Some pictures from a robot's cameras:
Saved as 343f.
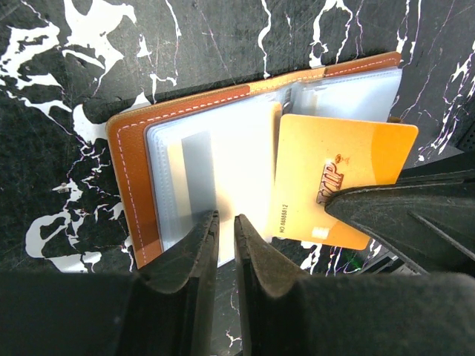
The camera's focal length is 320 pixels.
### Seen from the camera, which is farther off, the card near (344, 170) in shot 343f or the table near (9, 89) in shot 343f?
the card

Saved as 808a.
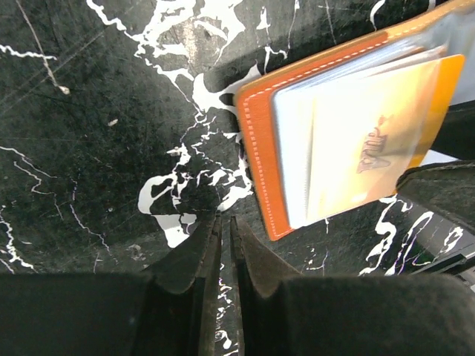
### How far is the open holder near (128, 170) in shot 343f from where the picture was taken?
115 millimeters

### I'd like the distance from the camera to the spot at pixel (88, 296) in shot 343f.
32 millimeters

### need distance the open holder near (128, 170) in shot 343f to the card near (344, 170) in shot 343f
96 millimeters

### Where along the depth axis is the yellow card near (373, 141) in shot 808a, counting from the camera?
132 millimeters

